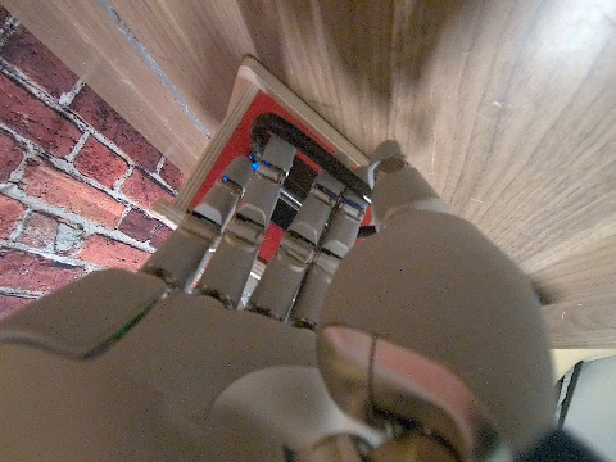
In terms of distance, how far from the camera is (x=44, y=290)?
1.616 feet

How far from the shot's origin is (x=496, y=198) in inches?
7.02

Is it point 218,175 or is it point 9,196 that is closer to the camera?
point 218,175

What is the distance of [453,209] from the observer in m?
0.21

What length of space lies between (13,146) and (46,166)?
0.142 feet

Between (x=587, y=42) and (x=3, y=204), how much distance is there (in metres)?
0.62

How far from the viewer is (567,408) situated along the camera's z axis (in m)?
1.63

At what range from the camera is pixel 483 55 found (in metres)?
0.11

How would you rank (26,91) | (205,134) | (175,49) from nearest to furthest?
(175,49) → (205,134) → (26,91)

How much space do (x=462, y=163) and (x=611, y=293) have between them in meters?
0.14

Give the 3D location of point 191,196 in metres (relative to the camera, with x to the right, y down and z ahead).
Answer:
(-0.070, -0.019, 0.170)

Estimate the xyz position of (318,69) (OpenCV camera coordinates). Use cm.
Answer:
(0.6, -8.4, 16.4)

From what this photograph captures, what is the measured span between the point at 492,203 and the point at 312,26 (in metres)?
0.14

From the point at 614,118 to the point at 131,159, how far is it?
64.4 centimetres

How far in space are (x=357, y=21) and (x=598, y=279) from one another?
216 mm

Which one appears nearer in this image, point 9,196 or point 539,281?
point 539,281

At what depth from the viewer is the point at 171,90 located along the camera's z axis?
297 mm

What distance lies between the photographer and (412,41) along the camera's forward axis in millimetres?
124

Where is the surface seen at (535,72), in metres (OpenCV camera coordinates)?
(0.083, -0.053, 0.110)

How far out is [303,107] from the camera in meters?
0.19

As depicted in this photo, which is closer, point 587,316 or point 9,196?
point 587,316

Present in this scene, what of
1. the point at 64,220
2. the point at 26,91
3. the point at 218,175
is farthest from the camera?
the point at 64,220

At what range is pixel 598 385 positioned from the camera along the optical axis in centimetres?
151.0
